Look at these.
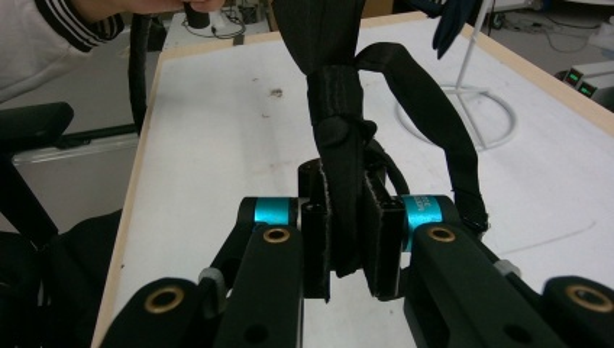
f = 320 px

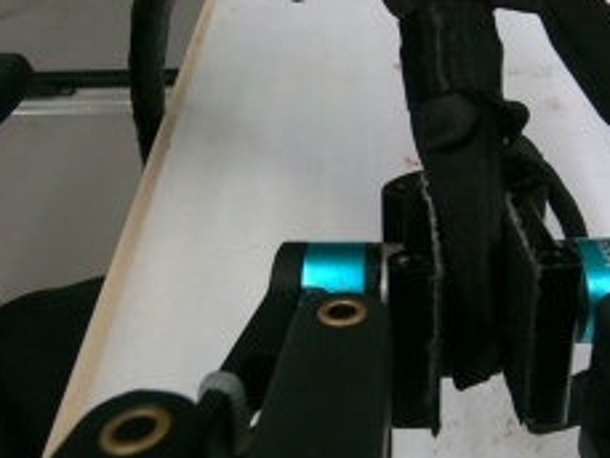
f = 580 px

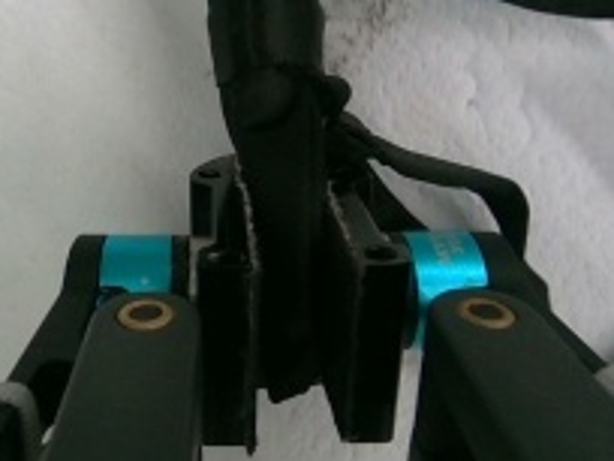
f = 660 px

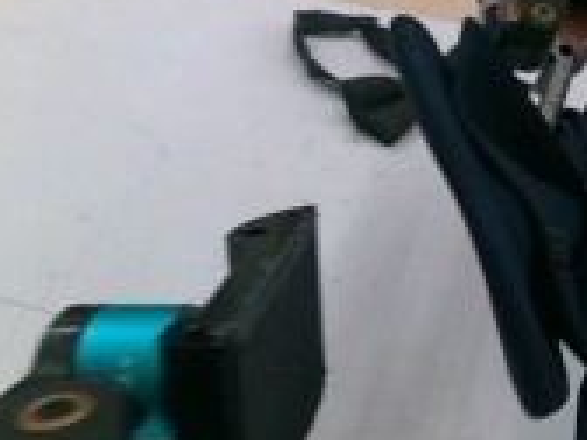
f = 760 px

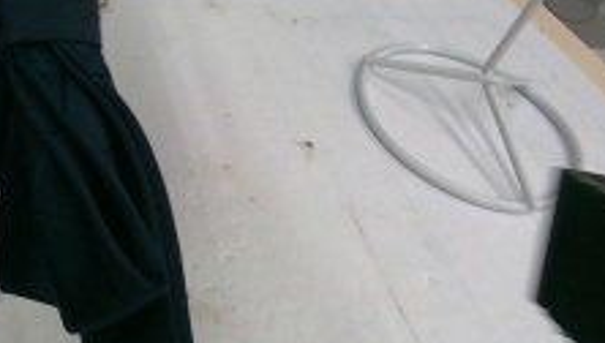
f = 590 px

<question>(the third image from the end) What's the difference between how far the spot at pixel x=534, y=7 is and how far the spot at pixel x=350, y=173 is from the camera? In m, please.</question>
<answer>0.022 m behind.</answer>
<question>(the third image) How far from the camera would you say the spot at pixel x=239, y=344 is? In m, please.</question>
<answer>About 0.076 m.</answer>
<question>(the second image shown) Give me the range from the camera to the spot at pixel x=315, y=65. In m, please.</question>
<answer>0.408 m or so.</answer>
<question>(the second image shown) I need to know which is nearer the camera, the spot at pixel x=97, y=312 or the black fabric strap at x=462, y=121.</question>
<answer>The black fabric strap at x=462, y=121 is closest.</answer>
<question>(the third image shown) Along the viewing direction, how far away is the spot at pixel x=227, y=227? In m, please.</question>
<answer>Estimated at 0.084 m.</answer>
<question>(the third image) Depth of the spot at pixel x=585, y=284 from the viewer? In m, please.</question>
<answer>Its depth is about 0.128 m.</answer>
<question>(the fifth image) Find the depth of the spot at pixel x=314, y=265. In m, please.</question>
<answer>Close to 0.256 m.</answer>
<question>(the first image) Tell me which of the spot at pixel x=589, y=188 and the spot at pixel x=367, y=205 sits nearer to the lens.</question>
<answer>Should be the spot at pixel x=367, y=205.</answer>
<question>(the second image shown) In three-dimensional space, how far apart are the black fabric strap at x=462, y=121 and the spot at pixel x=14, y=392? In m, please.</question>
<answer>My estimate is 0.404 m.</answer>
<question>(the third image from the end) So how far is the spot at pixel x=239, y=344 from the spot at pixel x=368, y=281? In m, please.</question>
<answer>~0.016 m</answer>
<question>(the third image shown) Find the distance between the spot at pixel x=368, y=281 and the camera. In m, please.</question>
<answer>Looks like 0.075 m.</answer>
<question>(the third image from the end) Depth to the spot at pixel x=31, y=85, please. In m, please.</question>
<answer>Estimated at 0.114 m.</answer>
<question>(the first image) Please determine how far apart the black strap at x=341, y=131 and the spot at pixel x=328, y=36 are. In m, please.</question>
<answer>My estimate is 0.026 m.</answer>
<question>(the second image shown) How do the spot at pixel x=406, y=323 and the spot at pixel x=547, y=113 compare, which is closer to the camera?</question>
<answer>The spot at pixel x=406, y=323 is nearer.</answer>
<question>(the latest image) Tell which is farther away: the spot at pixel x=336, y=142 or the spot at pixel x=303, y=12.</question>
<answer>The spot at pixel x=303, y=12 is deeper.</answer>
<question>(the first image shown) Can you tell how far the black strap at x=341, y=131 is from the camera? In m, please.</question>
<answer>It's 0.082 m away.</answer>
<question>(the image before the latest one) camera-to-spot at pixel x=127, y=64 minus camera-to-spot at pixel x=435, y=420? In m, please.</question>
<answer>Close to 0.203 m.</answer>
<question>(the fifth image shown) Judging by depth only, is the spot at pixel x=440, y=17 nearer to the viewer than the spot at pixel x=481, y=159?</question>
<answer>No.</answer>
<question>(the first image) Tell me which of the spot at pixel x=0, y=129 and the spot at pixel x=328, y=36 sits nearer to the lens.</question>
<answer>That would be the spot at pixel x=328, y=36.</answer>
